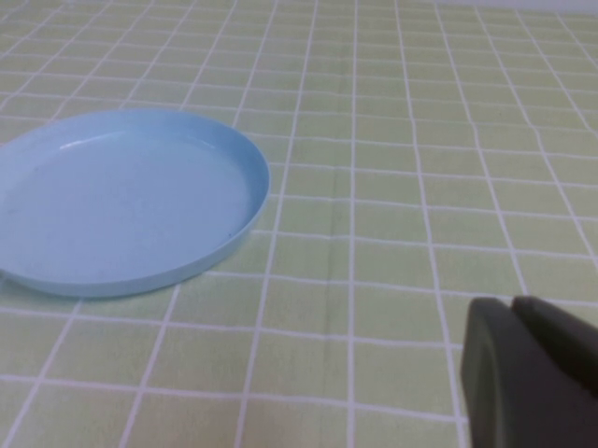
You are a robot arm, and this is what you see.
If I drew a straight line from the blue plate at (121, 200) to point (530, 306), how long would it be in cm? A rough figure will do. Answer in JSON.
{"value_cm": 31}
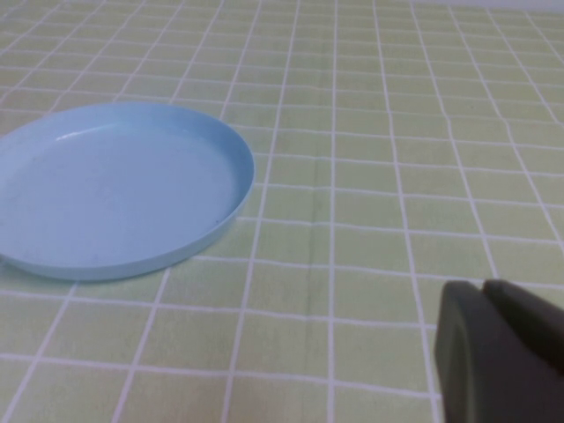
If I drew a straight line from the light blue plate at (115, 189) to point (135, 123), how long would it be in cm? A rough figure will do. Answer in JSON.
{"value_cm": 8}
